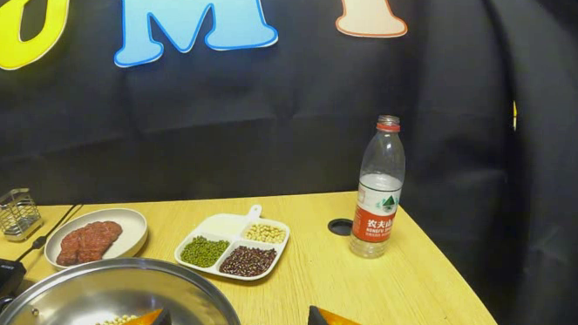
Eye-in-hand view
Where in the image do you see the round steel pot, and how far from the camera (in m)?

(145, 287), 0.27 meters

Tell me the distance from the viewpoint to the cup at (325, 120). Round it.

cup not found

